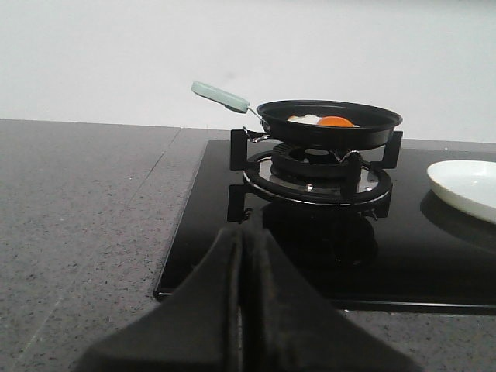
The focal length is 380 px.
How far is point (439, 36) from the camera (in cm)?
68.5
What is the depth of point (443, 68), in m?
0.704
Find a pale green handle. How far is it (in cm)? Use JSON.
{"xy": [220, 96], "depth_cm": 39.7}
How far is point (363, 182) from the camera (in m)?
0.446
